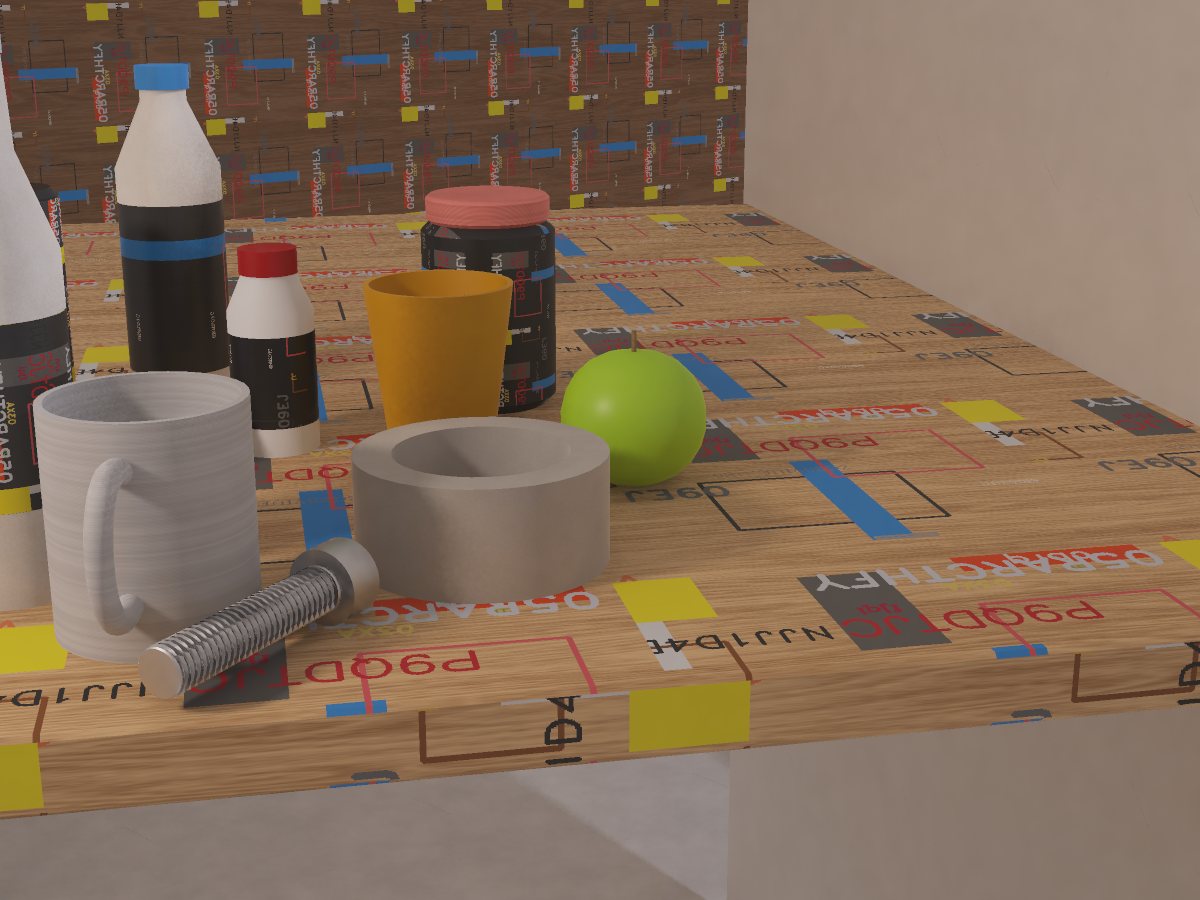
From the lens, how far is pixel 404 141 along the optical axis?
4.870 m

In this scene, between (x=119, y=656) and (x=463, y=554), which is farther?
(x=463, y=554)

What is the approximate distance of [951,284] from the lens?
49.43 inches

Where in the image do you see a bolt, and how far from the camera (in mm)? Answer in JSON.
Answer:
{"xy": [265, 617], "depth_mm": 615}

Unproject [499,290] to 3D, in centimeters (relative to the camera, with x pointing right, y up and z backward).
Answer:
(-5.0, 8.0, -84.8)

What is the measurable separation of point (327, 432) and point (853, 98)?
27.08 inches

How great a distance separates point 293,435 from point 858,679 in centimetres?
37.0

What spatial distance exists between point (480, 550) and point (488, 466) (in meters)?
0.093

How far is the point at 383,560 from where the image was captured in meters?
0.692

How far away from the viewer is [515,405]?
95.5cm

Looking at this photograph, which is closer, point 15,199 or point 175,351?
point 15,199

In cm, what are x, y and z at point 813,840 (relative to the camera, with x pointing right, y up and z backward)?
(20.8, -38.1, -165.9)

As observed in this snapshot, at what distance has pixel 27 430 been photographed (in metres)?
0.660

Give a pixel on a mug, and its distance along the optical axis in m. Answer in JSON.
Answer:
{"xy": [155, 504], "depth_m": 0.609}

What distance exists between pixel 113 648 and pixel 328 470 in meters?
0.245

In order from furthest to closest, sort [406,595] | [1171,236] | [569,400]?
[1171,236]
[569,400]
[406,595]

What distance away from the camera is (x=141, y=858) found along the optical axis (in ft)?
7.069

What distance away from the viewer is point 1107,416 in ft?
3.136

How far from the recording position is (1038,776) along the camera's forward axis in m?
1.159
